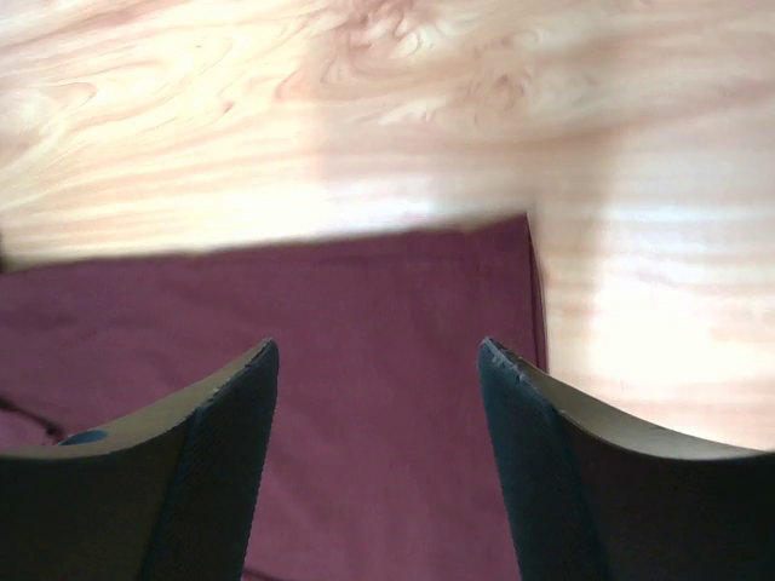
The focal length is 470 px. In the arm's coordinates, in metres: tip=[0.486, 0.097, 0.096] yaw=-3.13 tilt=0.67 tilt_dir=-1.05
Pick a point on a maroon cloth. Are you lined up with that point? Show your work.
Maroon cloth: at (380, 490)
Going straight down, the gripper lands at: (439, 288)
Error right in the image ≈ -0.031 m
Error up in the image ≈ -0.125 m
Image right, in the arm's axes = (cos(yaw), sin(yaw)) = (cos(-3.13), sin(-3.13)) = (-1.000, -0.012)
Image up, in the arm's axes = (-sin(yaw), cos(yaw)) = (0.012, -1.000)
Move = error right × image right + error up × image up = -0.031 × (-1.000, -0.012) + (-0.125) × (0.012, -1.000) = (0.029, 0.125) m
Goal = tip + move = (0.486, 0.097) + (0.029, 0.125) = (0.515, 0.222) m
Length of the move = √(0.029² + 0.125²) = 0.128 m
Lined up (within 0.02 m)? 0.128 ≥ 0.02, so no
